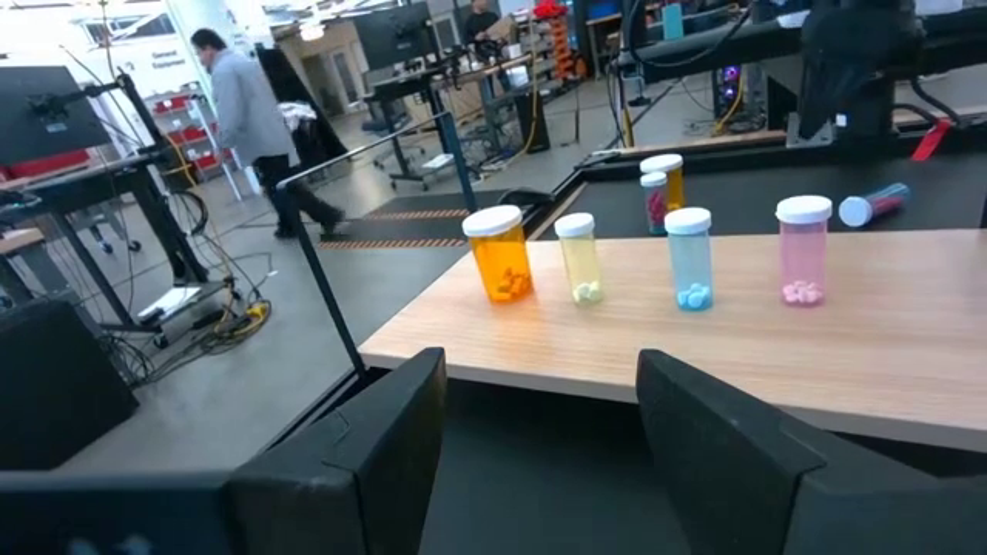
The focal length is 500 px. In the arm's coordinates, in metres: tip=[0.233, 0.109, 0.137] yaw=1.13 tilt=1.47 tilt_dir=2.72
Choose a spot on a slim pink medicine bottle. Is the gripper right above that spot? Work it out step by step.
Slim pink medicine bottle: pixel (804, 213)
Spot straight below the gripper: below the picture
Offset right in the picture ~ 0.147 m
Offset up in the picture ~ 0.167 m
Picture right, in the arm's axes = (cos(yaw), sin(yaw)) = (cos(1.13), sin(1.13)) = (0.427, 0.904)
Picture up, in the arm's axes = (-sin(yaw), cos(yaw)) = (-0.904, 0.427)
Move = offset right * picture right + offset up * picture up = 0.147 * (0.427, 0.904) + 0.167 * (-0.904, 0.427) = (-0.088, 0.204) m
Goal = tip + move = (0.233, 0.109) + (-0.088, 0.204) = (0.145, 0.313) m
Length of the move = sqrt((-0.088)**2 + 0.204**2) = 0.222 m
Lined up (within 0.02 m)? 0.222 >= 0.02, so no
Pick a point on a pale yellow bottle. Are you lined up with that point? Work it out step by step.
Pale yellow bottle: pixel (574, 225)
Spot straight below the gripper: below the picture
Offset right in the picture ~ 0.030 m
Offset up in the picture ~ 0.237 m
Picture right, in the arm's axes = (cos(yaw), sin(yaw)) = (cos(1.13), sin(1.13)) = (0.427, 0.904)
Picture up, in the arm's axes = (-sin(yaw), cos(yaw)) = (-0.904, 0.427)
Move = offset right * picture right + offset up * picture up = 0.030 * (0.427, 0.904) + 0.237 * (-0.904, 0.427) = (-0.201, 0.128) m
Goal = tip + move = (0.233, 0.109) + (-0.201, 0.128) = (0.032, 0.237) m
Length of the move = sqrt((-0.201)**2 + 0.128**2) = 0.238 m
Lined up (within 0.02 m)? 0.238 >= 0.02, so no
